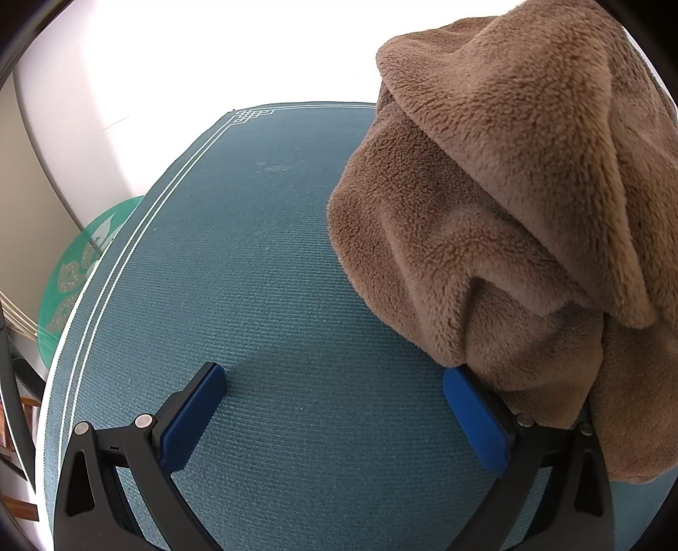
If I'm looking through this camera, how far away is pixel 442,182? about 6.9 cm
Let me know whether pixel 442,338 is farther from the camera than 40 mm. yep
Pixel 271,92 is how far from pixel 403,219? about 51.4 cm
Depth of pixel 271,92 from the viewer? about 40.4 cm
